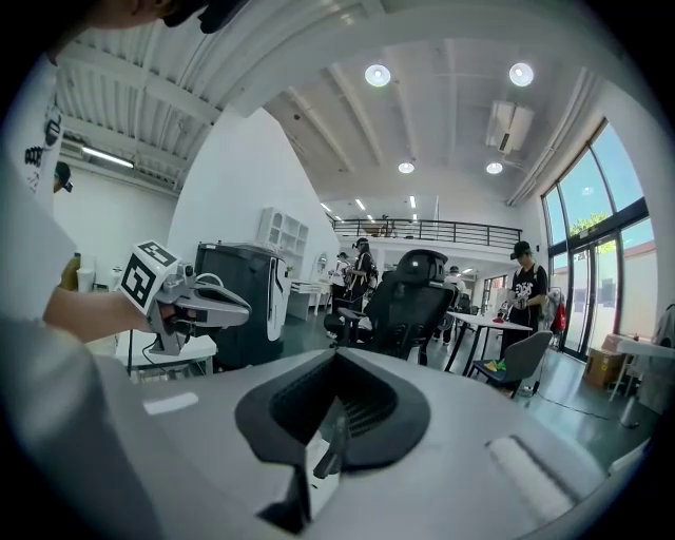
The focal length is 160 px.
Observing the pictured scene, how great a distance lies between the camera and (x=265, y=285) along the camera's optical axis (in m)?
1.120

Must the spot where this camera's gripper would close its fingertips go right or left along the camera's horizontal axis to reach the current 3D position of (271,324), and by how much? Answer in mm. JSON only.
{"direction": "left", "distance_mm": 547}

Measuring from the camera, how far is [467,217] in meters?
4.315

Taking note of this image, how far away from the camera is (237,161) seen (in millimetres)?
1694

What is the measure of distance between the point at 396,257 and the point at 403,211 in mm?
1971

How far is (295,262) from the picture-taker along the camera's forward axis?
2.857 metres

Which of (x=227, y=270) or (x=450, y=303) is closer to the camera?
(x=450, y=303)

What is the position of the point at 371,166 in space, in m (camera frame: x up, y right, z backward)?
(3.976, 1.243, -5.363)

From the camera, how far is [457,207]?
447.9 cm

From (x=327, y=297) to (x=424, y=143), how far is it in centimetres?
553.3

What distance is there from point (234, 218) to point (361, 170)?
537.3 cm

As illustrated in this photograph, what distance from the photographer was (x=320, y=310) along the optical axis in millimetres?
3828

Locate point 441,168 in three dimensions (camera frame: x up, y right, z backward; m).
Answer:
(3.641, 3.638, -4.513)

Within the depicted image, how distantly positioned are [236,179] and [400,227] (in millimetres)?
5083

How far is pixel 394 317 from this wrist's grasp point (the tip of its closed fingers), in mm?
733

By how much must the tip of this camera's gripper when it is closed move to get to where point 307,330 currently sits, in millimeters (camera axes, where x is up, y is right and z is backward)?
(-861, -473, -2189)

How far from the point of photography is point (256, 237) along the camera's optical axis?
7.408ft

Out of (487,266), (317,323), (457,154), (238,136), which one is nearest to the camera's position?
(238,136)

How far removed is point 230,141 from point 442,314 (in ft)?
9.507

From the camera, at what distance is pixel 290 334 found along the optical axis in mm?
2000

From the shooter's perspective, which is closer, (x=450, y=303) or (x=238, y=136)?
(x=450, y=303)

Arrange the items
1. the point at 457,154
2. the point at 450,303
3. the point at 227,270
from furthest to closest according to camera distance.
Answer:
1. the point at 457,154
2. the point at 227,270
3. the point at 450,303

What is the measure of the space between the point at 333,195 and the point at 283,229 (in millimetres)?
4273

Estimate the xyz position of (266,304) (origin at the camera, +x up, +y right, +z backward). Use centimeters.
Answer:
(-26.1, -56.0, -114.6)

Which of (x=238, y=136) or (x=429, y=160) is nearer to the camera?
(x=238, y=136)

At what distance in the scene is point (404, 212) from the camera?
562.4cm

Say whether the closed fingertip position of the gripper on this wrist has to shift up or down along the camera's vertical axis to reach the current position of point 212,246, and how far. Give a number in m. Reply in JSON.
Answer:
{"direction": "up", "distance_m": 0.215}
